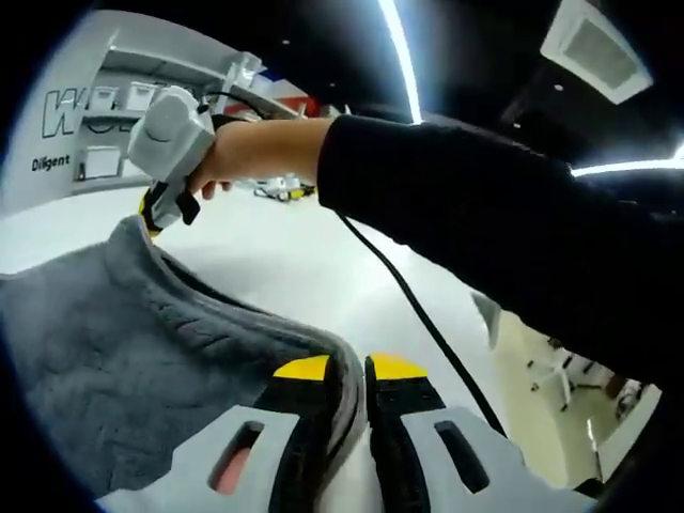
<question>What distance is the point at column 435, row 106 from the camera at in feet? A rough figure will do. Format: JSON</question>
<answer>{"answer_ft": 11}</answer>
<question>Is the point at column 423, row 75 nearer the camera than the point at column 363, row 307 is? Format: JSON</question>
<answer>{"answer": false}</answer>
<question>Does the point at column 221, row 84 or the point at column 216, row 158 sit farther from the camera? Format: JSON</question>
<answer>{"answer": "point at column 221, row 84"}</answer>
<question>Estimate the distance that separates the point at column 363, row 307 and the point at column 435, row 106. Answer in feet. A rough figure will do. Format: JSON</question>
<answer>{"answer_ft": 15}</answer>
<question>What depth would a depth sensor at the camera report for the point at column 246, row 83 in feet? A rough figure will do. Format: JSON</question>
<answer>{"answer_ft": 6}</answer>
